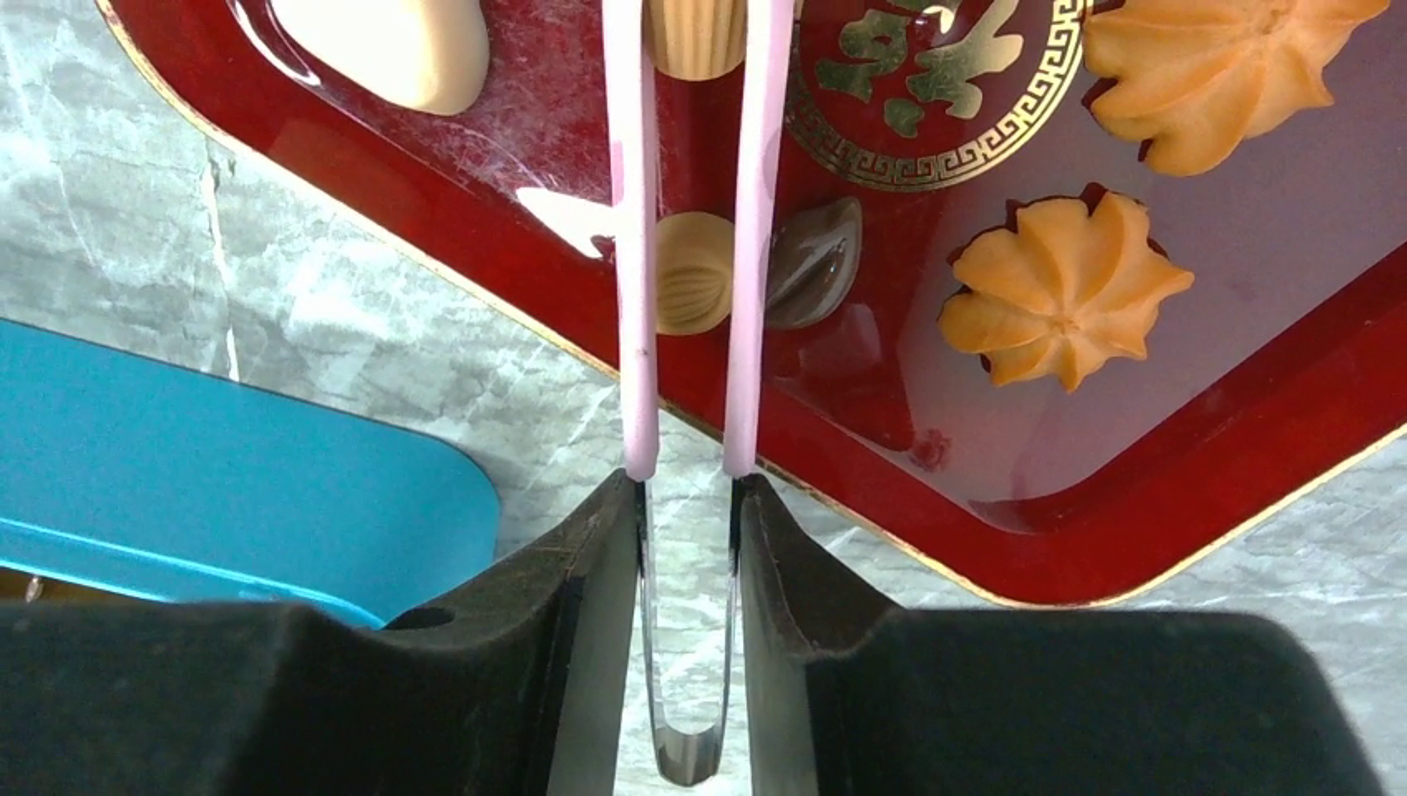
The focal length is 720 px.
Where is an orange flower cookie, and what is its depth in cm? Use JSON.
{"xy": [1067, 277], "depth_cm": 13.4}
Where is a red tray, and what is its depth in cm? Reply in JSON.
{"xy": [1057, 493], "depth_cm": 17.9}
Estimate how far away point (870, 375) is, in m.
0.163
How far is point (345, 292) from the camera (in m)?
0.164
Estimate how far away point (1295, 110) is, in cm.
12.0
